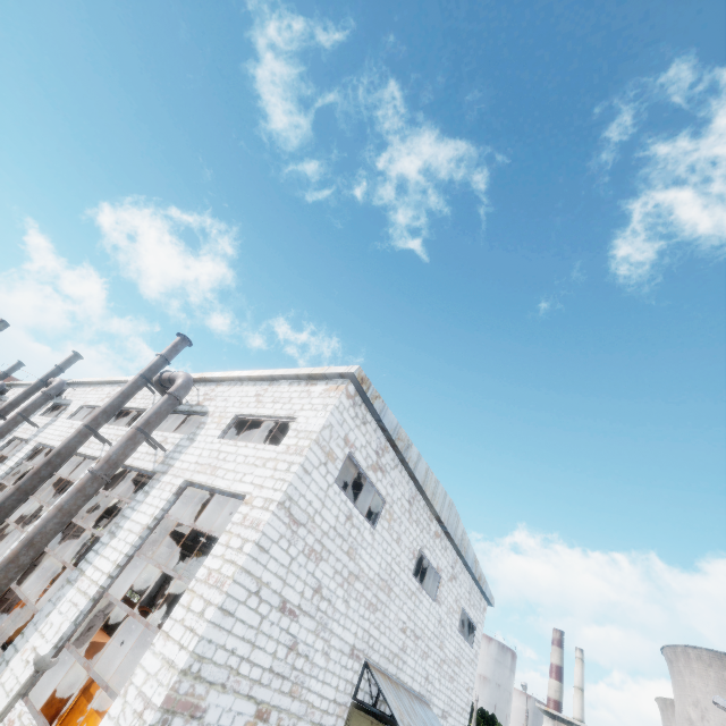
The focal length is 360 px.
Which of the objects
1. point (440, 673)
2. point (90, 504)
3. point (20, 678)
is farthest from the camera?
point (440, 673)

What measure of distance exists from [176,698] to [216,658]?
0.80 meters

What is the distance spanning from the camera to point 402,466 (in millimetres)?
13484

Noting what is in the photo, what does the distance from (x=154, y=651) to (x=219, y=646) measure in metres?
1.19

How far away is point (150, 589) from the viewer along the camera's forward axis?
31375mm

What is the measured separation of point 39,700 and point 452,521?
1408 centimetres

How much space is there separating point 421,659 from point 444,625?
90.4 inches

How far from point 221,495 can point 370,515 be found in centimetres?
1164

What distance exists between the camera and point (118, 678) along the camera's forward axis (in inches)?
399

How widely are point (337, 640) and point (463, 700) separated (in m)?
12.6

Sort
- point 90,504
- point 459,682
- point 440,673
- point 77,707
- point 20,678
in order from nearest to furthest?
point 20,678
point 77,707
point 90,504
point 440,673
point 459,682

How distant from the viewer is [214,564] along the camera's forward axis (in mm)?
7941

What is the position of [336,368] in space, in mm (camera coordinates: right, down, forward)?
(-834, 160, 11359)

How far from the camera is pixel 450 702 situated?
16250 mm

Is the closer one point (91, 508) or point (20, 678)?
point (20, 678)

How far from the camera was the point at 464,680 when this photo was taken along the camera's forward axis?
58.1 ft

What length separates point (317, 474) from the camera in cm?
966

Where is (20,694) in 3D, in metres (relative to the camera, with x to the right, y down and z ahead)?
(-4.48, 4.34, 4.75)

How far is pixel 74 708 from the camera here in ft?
31.9

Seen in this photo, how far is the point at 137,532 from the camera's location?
9844mm

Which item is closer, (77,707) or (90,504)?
(77,707)

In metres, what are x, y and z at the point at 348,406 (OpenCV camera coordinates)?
(-0.43, 1.32, 10.95)
